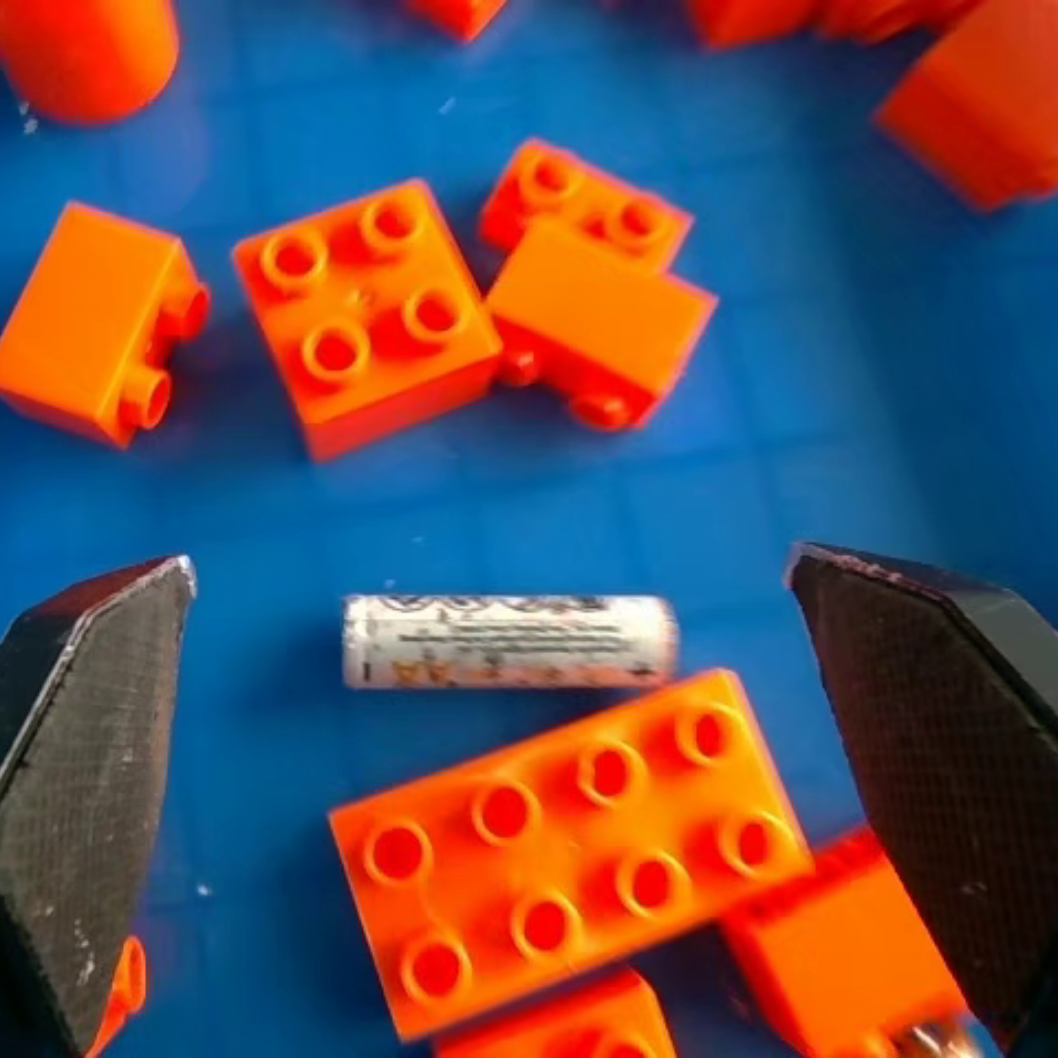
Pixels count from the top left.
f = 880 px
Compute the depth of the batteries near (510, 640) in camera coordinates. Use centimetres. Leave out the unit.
12.1

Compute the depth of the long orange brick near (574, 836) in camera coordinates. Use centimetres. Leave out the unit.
11.7

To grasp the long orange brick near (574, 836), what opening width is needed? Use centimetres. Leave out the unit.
3.0

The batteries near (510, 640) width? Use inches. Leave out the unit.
0.5

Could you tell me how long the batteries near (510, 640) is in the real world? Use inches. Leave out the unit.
1.8

